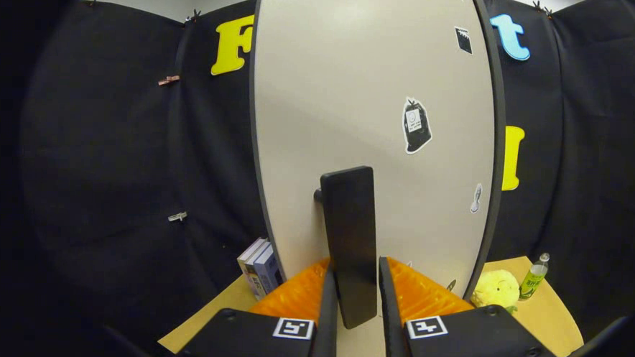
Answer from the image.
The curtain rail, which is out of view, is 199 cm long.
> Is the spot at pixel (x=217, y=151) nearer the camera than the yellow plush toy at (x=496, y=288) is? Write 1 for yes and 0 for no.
0
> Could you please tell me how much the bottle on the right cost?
I can't tell from the photo.
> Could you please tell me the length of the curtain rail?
199 cm.
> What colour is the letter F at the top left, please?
Yellow.
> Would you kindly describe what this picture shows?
A gripper with orange pads is at a dark upright handle on a pale panel with stickers, with black curtains, large letters, books, a bottle and a round fluffy object around it.
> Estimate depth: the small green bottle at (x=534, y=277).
36.1 cm.
